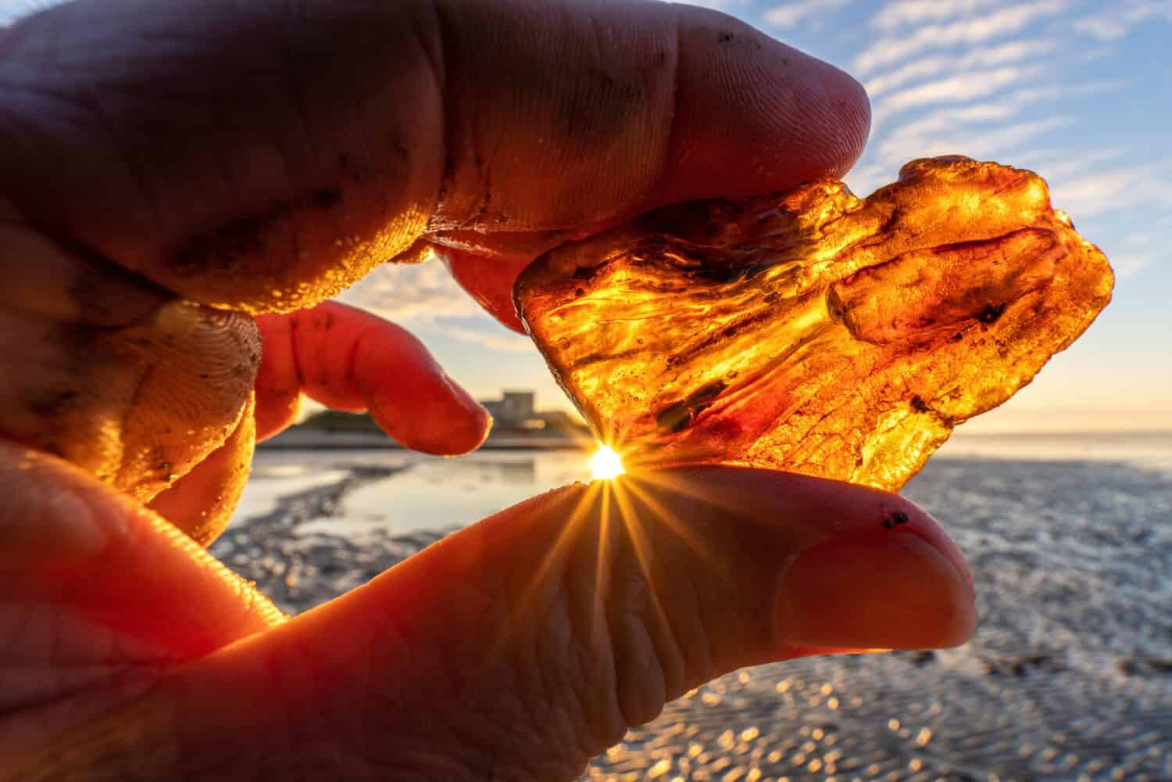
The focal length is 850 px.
Q1. How far away does the amber stone sit from the point where this was shot? Answer in centimetres. Number only.
A1. 7.6

Q2. What distance is there between the amber stone located at x=813, y=321 and the point at x=493, y=599? Answer in centimetres. Number only.
A2. 3.8

Q3. Give me the depth of the point at x=737, y=608. Answer in centimetres. Number only.
A3. 6.3

Q4. i need the depth for the point at x=493, y=599
Answer in centimetres. Number only.
A4. 5.9

Q5. Checking: how far is the point at x=743, y=586 from my camera right now? Answer in centimetres. Number only.
A5. 6.3

Q6. Between the point at x=752, y=342 and the point at x=743, y=586, how far is it? Answer in centimetres. Number only.
A6. 2.3

